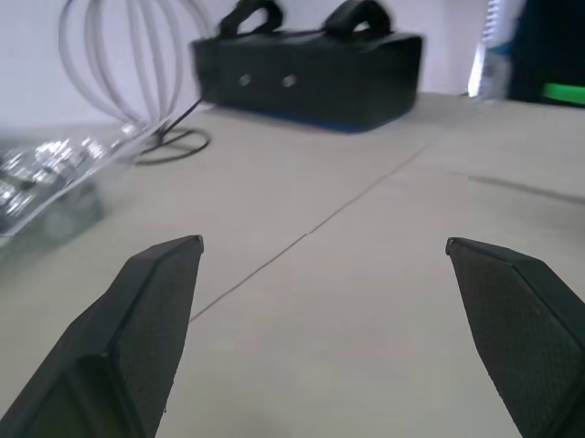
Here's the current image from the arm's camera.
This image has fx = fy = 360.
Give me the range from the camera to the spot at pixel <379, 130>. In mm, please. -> 507 millimeters
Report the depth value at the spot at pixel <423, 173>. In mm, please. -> 370 millimeters
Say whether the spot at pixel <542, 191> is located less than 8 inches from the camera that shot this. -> No
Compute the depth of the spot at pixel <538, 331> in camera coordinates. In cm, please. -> 6.4 centimeters
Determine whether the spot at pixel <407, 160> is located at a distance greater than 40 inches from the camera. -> No
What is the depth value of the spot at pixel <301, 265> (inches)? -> 10.0 inches
